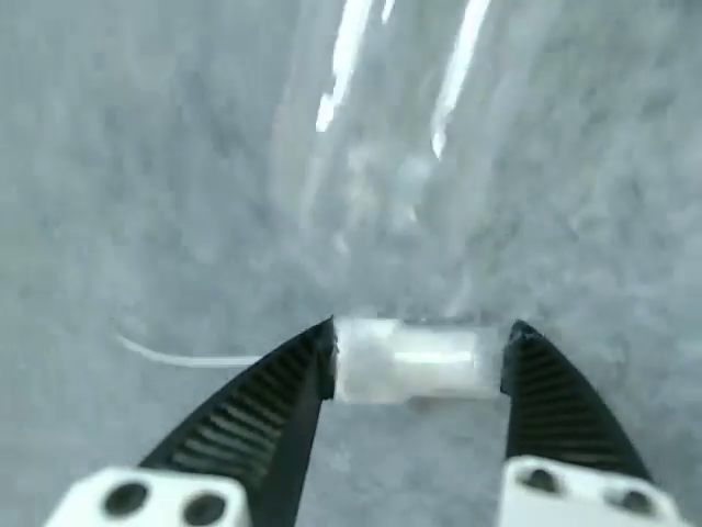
Q1. What is the direct line distance between the thin pale tube located at (219, 361) and point (611, 407)? (in cm) Format: JSON
A1. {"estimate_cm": 13.1}

Q2. What is the direct line distance between point (576, 453) and point (246, 19)? (in cm) Format: JSON
A2. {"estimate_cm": 12.6}

Q3. What is the direct line distance between point (547, 344) and point (338, 432)? (in cm) Format: JSON
A3. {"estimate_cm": 8.5}

